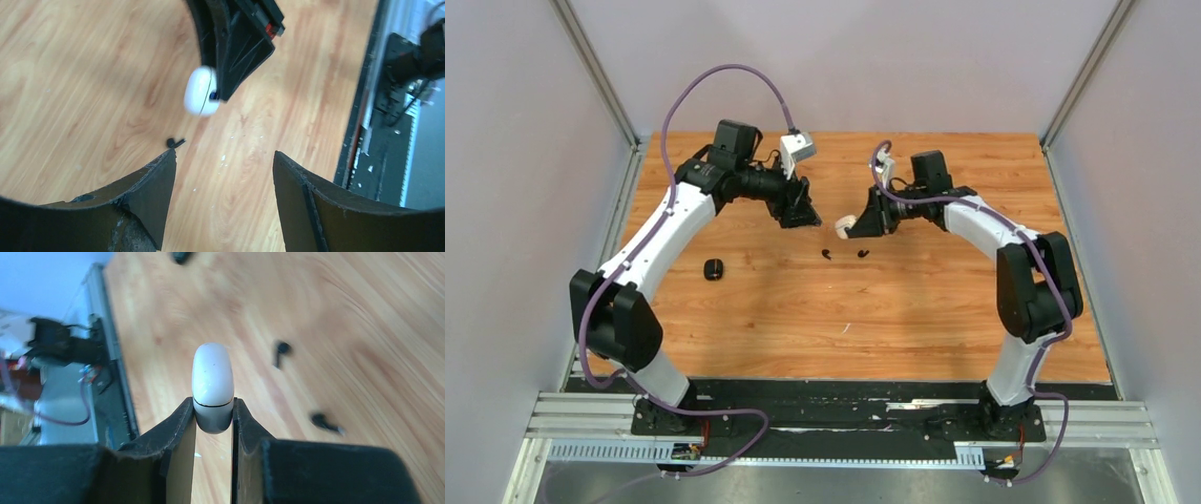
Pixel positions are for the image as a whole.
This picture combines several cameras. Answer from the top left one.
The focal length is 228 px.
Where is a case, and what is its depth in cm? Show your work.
Position in the image: (201, 90)
Opposite edges: (202, 66), (202, 115)
Size in pixels = 115 - 66 = 49 px
Physical size ≈ 5.3 cm
Distance from the camera = focal length · physical size / size in pixels = 228 · 5.3 / 49 = 24.7 cm
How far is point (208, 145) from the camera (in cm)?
38.3
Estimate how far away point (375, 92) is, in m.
0.48
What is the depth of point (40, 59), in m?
0.34
